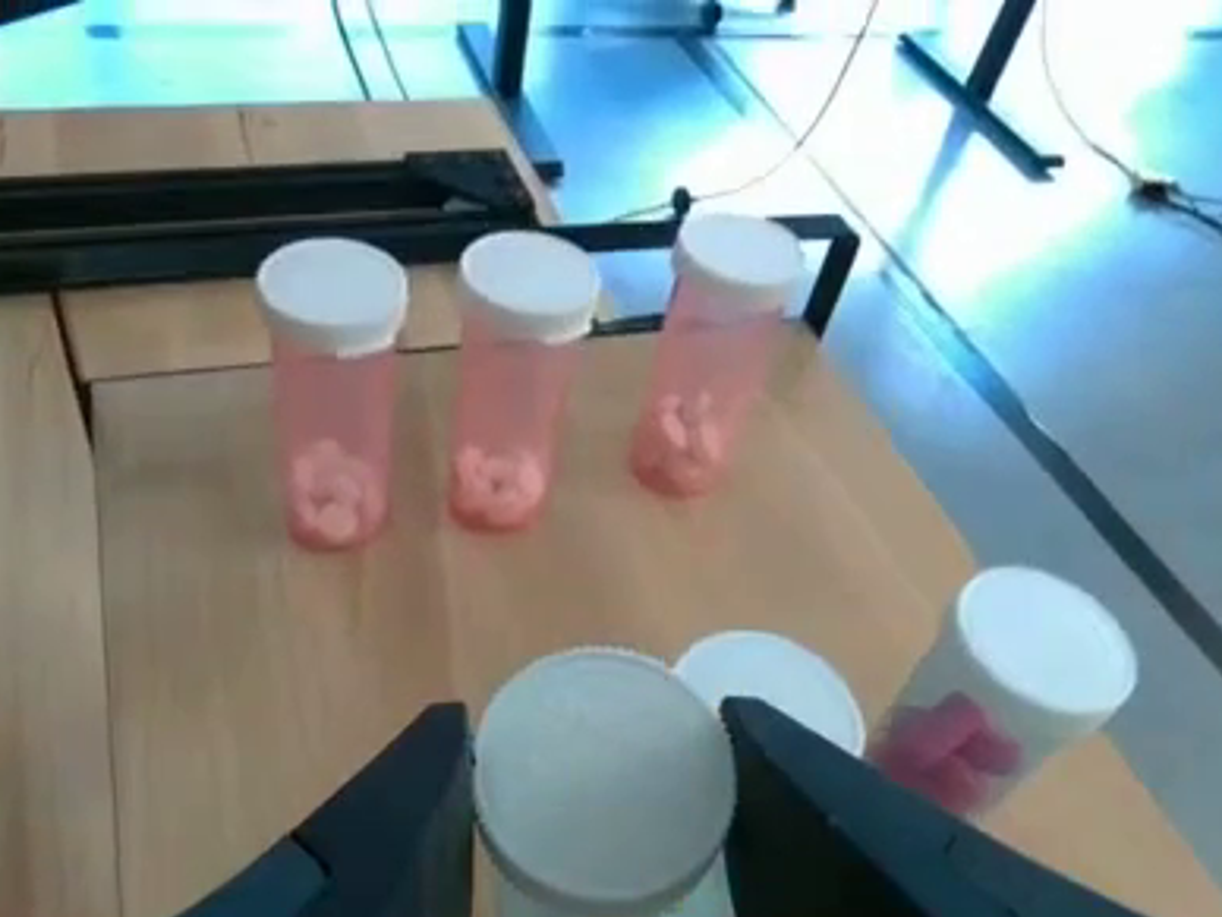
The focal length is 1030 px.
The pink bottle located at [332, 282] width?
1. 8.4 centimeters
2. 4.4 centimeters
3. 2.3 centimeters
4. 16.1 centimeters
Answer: 3.
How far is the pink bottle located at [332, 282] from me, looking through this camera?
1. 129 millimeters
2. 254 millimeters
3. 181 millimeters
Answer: 3.
